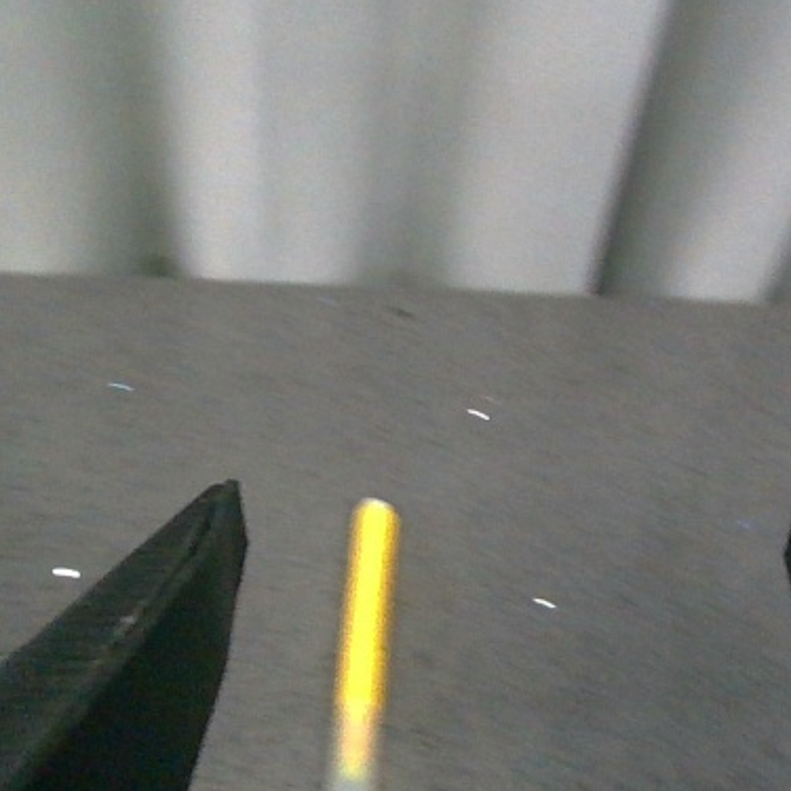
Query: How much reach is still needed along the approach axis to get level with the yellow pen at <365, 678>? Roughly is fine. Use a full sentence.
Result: Only counting the approach direction, the yellow pen at <365, 678> is forward of the fingertip plane by 0.14 m.
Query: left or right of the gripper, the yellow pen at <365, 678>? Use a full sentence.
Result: Relative to the end effector, the yellow pen at <365, 678> falls on the left.
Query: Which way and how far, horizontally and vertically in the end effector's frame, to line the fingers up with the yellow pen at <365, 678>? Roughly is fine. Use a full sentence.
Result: Aligning the claw with the yellow pen at <365, 678> in the gripper's frame takes 0.04 m left and 0.21 m down.
